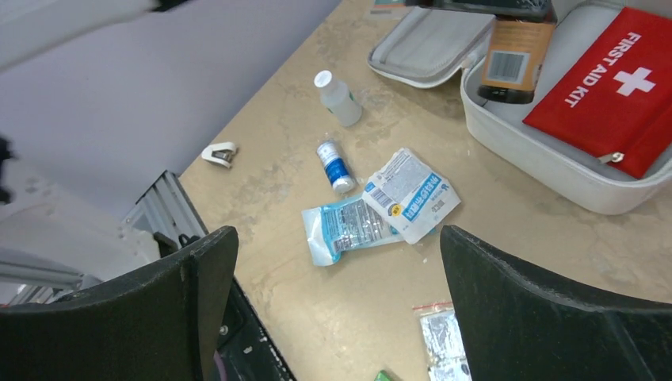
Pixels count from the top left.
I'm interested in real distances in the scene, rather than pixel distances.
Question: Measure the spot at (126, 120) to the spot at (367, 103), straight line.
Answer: About 0.433 meters.

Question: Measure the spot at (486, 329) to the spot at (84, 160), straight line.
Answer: About 0.724 meters.

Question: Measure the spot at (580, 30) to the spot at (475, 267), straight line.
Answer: About 0.490 meters.

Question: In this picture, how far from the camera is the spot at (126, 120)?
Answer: About 0.614 meters.

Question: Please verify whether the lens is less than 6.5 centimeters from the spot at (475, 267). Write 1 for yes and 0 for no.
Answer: 0

